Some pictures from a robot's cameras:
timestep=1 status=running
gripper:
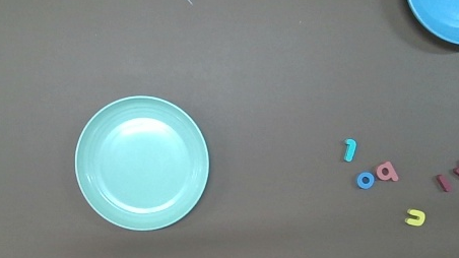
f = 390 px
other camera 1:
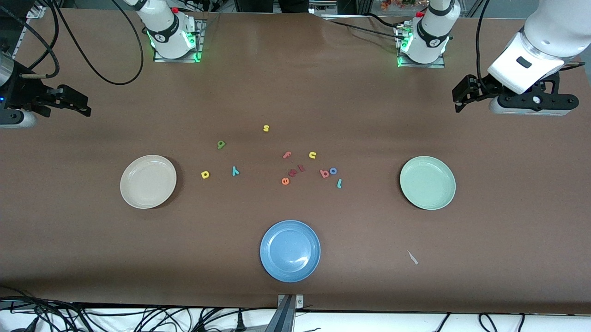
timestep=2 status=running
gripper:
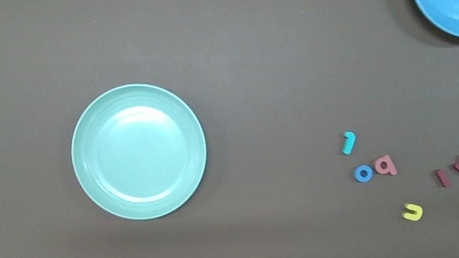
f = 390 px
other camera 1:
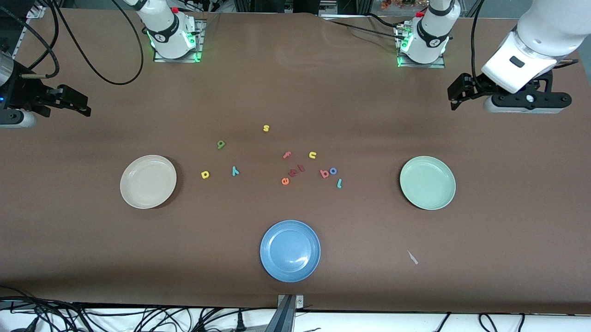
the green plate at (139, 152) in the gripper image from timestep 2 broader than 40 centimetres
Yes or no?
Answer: no
